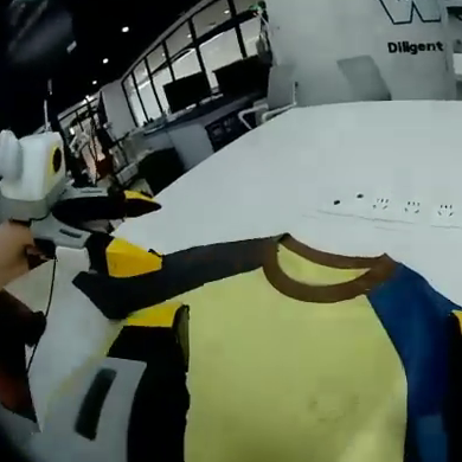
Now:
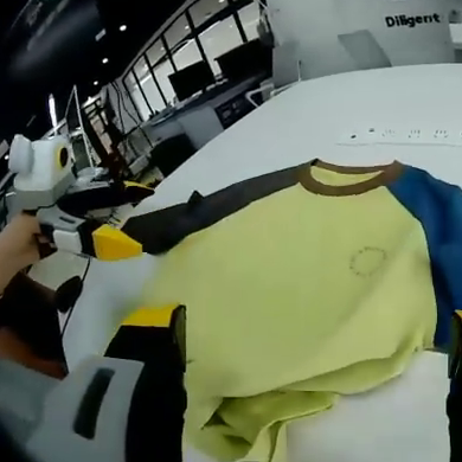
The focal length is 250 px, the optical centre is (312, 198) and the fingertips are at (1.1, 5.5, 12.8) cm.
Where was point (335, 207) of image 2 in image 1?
[301, 317]
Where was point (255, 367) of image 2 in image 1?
out of view
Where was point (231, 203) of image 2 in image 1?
[186, 278]
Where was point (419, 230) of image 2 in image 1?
[401, 376]
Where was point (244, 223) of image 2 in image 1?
[196, 312]
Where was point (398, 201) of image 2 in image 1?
[380, 324]
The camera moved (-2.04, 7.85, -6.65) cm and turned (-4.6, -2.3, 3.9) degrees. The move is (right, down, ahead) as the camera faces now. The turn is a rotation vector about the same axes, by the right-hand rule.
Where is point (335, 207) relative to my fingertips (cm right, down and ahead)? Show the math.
Same point in image 1: (301, 317)
Lens distortion: too large to triangulate
Depth ≈ 27.4 cm
Right of the camera = (x − centre x) × depth ÷ focal length = (335 − 312) × 27.4 ÷ 250 = 2.5 cm
Down from the camera = (y − centre y) × depth ÷ focal length = (207 − 198) × 27.4 ÷ 250 = 1.0 cm
From the fingertips = (right, down, depth) − fingertips = (2.5, 1.0, 27.4) − (1.1, 5.5, 12.8) = (1.4, -4.5, 14.6) cm
If I closed now, would that point be between the fingertips? no
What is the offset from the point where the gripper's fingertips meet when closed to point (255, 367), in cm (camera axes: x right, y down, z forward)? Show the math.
Same point in image 1: out of view, so can't triangulate
Depth ≈ 15.5 cm
Right of the camera ≈ -4.4 cm
Down from the camera ≈ 12.9 cm
From the fingertips = (right, down, depth) − fingertips = (-4.4, 12.9, 15.5) − (1.1, 5.5, 12.8) = (-5.5, 7.4, 2.7) cm
If I closed now, would that point be between the fingertips? no
